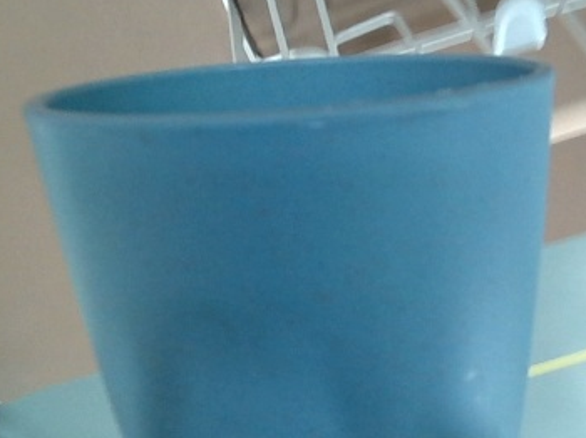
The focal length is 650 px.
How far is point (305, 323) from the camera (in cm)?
7.8
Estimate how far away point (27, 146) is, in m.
0.42
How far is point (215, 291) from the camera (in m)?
0.08
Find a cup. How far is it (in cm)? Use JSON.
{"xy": [303, 239], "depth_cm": 7.3}
